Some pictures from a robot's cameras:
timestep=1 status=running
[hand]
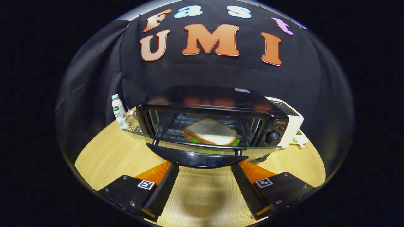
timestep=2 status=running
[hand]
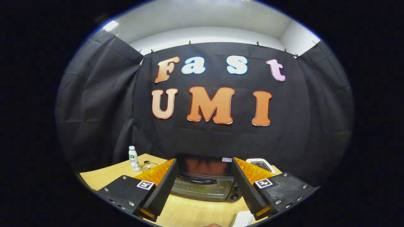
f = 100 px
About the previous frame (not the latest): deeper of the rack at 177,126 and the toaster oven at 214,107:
the rack
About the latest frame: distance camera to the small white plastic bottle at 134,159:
15.8 inches
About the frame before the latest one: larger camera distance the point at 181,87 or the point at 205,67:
the point at 205,67
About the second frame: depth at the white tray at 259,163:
15.9 inches
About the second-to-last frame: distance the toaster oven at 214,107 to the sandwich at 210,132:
3.0 inches
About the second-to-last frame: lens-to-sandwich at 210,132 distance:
8.7 inches
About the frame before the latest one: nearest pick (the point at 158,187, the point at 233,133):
the point at 158,187
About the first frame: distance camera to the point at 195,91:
10.1 inches
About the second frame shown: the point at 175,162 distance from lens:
5.1 inches
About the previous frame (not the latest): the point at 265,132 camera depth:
6.7 inches
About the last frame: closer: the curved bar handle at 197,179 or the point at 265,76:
the curved bar handle at 197,179
